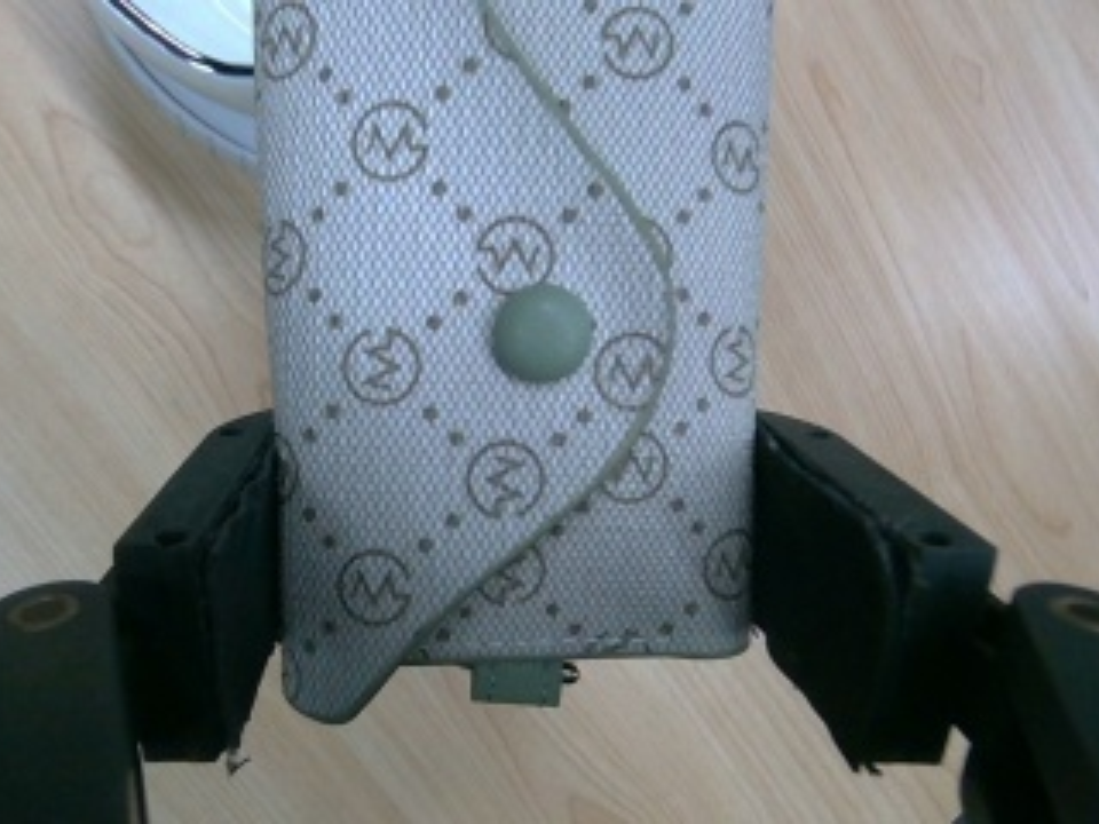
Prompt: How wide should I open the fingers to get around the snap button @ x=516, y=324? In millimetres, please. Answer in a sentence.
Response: The snap button @ x=516, y=324 has a width of 10 mm.

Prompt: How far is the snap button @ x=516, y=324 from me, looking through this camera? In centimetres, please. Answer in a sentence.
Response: The snap button @ x=516, y=324 has a depth from the camera of 8.0 cm.

